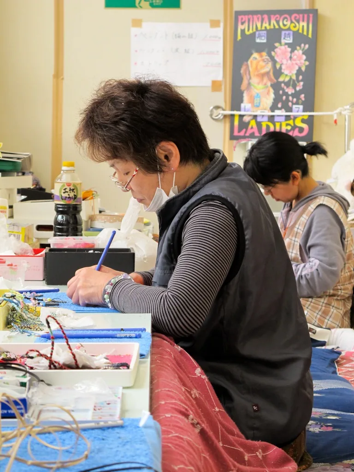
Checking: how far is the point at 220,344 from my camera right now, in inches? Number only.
69.4
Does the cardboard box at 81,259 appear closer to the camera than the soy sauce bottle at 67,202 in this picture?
Yes
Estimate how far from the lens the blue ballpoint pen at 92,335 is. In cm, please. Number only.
161.5
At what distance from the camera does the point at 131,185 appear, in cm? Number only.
190.1
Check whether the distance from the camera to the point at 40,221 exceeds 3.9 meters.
No
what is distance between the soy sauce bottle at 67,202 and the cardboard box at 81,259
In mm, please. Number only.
502
